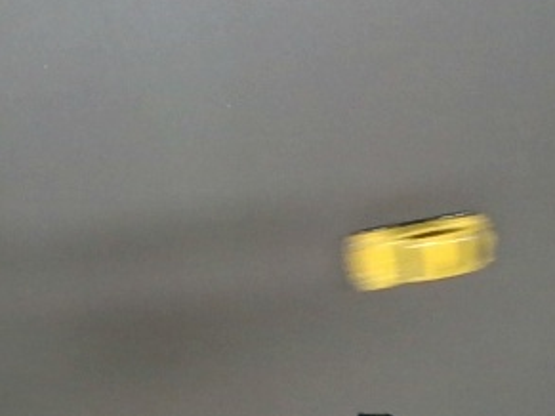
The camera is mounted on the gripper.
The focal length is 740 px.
The Euclidean distance from the car at column 420, row 250 to the spot at pixel column 33, row 271 measures 30.7 centimetres.
Straight-line distance, the spot at pixel column 134, row 109 to the spot at pixel column 298, row 10: 14.9 centimetres.
In the real scene, the spot at pixel column 384, row 357 and the spot at pixel column 325, row 371 are separated by 5.0 centimetres, point to point.
The car at column 420, row 250 sits 59.3 centimetres from the camera.
The spot at pixel column 33, row 271 lies at roughly 58.7 centimetres from the camera.
Relative to the camera, the spot at pixel column 401, row 18 sits at a depth of 57.9 centimetres.
From the viewpoint of this photo, the spot at pixel column 277, row 121 is 58.5 centimetres away.
